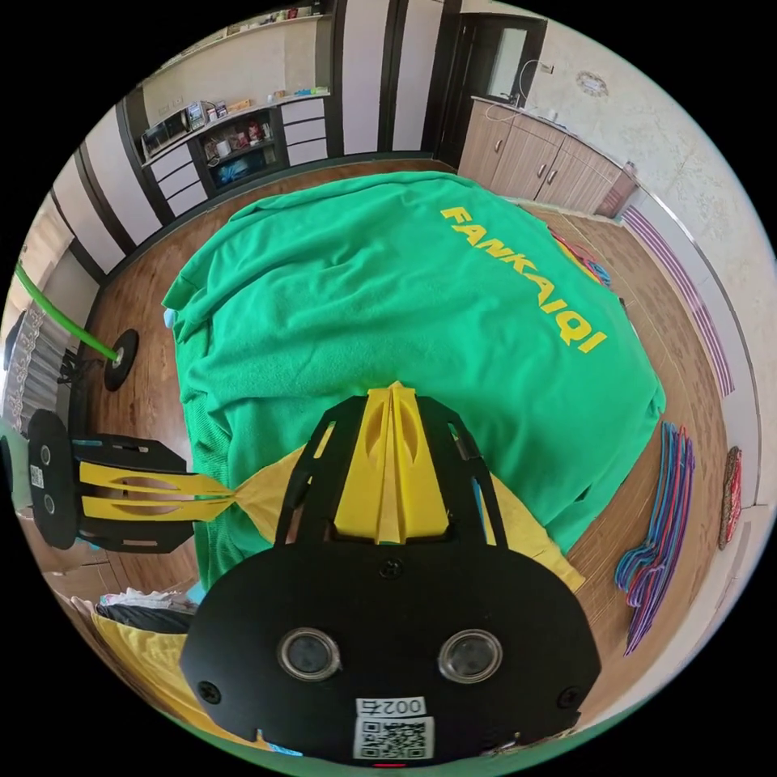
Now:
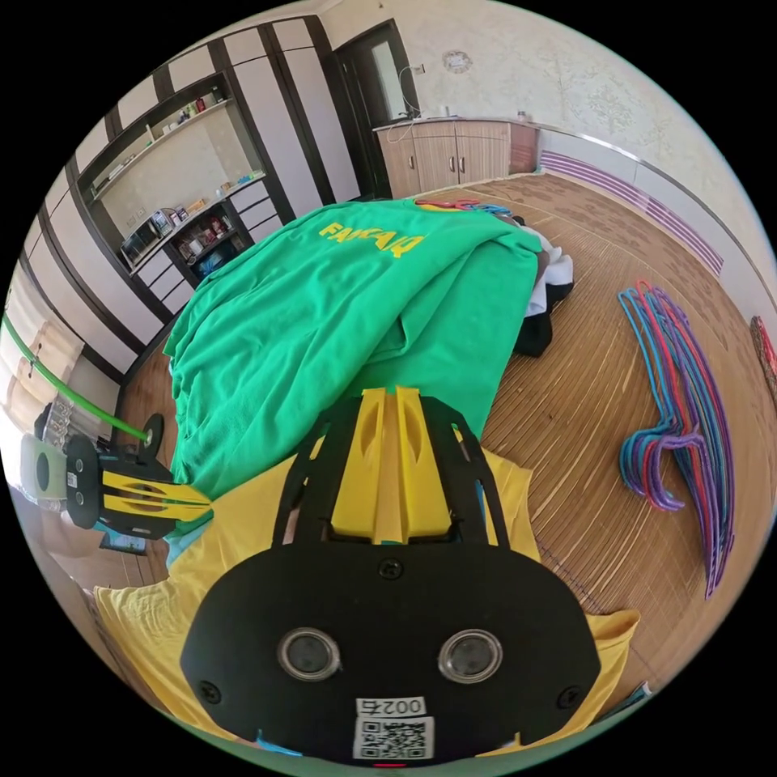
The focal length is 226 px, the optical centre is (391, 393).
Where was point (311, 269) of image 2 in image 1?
[468, 300]
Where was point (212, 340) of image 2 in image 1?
[277, 350]
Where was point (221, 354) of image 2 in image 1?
[298, 387]
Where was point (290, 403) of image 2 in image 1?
hidden
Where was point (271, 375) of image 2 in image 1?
hidden
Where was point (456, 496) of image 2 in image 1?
on the gripper
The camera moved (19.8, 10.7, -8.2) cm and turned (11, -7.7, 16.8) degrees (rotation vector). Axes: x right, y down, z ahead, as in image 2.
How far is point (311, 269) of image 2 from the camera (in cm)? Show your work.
Match in image 1: (468, 300)
Lens distortion: too large to triangulate
Depth by eye ~ 29.3 cm
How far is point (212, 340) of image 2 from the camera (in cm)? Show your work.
Match in image 1: (277, 350)
Lens distortion: too large to triangulate
Depth by eye ~ 27.8 cm
